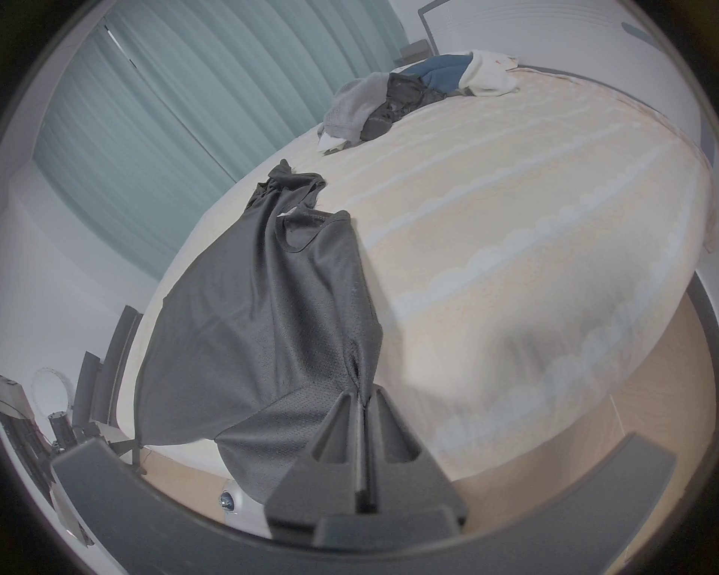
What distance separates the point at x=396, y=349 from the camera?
10.6 centimeters
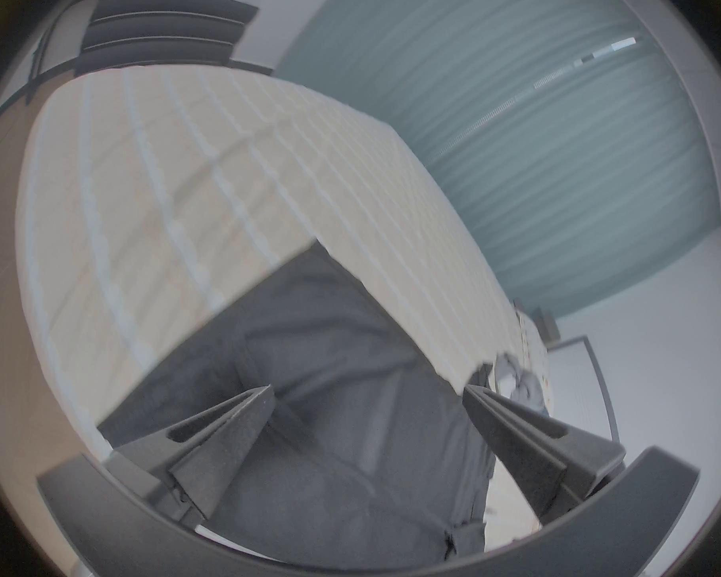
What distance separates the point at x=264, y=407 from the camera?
8.5 centimeters
